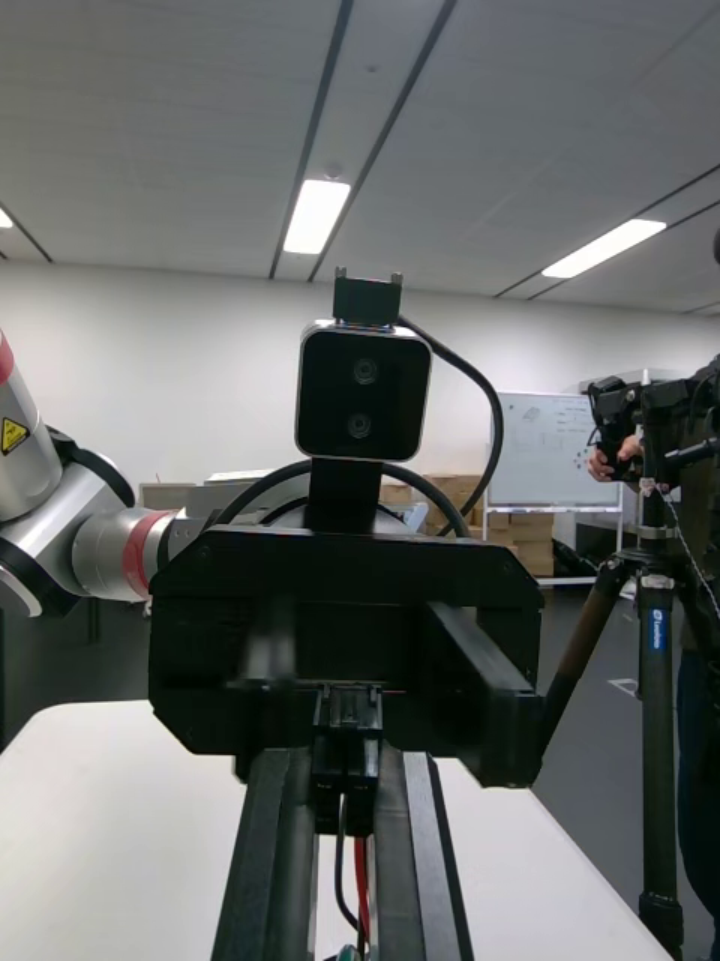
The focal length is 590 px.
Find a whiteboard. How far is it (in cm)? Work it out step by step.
Position in the image: (546, 448)
Opposite edges: (554, 504), (555, 393)
Size in pixels = sqrt((555 - 554)**2 + (504 - 393)**2) = 111 px
Real size ~ 94.4 cm
Distance from the camera = focal length * real size / size in pixels = 590 * 94.4 / 111 = 501.8 cm
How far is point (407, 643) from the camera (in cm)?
17.1
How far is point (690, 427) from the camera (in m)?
0.862
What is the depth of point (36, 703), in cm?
278.9
